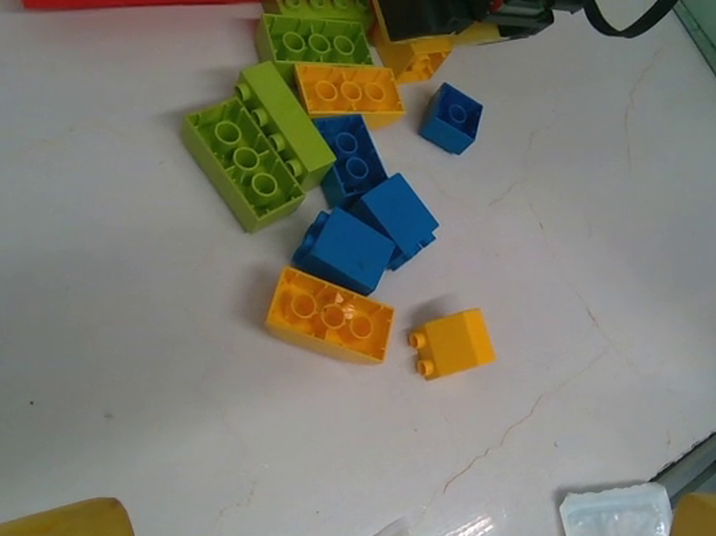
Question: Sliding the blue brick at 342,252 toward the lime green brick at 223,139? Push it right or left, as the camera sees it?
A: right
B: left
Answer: B

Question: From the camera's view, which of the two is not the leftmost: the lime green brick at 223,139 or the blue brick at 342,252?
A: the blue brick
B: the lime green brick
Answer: A

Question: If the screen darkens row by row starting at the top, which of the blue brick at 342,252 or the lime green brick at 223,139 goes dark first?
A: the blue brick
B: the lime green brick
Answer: B

